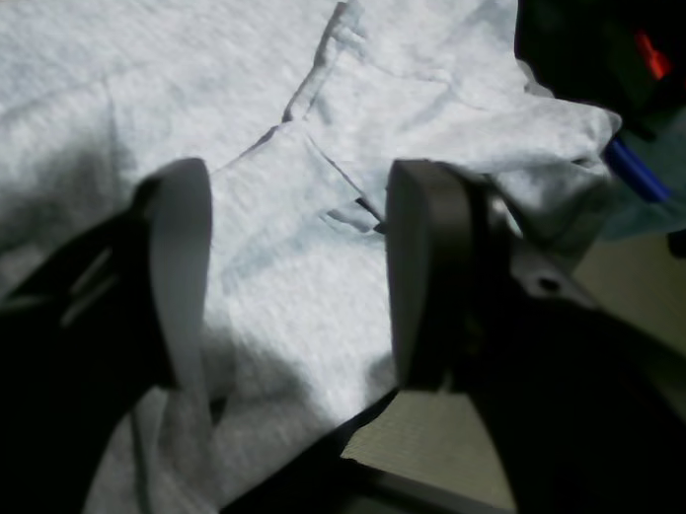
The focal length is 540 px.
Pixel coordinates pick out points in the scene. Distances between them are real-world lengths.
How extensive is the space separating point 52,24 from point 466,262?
7.36 inches

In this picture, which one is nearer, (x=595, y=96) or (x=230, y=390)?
(x=230, y=390)

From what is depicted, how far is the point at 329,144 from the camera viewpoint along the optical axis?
0.222 m

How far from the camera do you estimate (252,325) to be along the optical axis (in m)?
0.211

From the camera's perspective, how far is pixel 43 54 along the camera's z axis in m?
0.187

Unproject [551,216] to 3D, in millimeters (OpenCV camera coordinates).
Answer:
(100, -20, 265)

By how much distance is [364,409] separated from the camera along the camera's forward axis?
0.229m

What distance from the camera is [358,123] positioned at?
8.99 inches

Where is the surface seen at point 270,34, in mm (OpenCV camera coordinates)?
(-31, -96, 227)

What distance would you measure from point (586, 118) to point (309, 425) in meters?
0.188

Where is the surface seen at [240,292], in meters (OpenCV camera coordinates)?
(-0.041, 0.014, 0.210)

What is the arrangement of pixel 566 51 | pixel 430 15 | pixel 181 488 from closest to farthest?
pixel 181 488 < pixel 430 15 < pixel 566 51

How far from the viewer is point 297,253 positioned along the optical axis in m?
0.224

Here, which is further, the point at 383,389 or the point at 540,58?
the point at 540,58

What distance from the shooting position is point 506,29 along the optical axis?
0.957 ft

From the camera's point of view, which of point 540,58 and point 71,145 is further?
point 540,58

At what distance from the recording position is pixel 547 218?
264 mm

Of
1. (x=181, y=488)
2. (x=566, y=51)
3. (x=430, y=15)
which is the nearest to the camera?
(x=181, y=488)

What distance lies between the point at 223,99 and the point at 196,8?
40 mm

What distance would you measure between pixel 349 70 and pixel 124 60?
0.305 feet

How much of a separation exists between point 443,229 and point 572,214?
20.8 centimetres

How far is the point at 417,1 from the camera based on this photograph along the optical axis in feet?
0.837
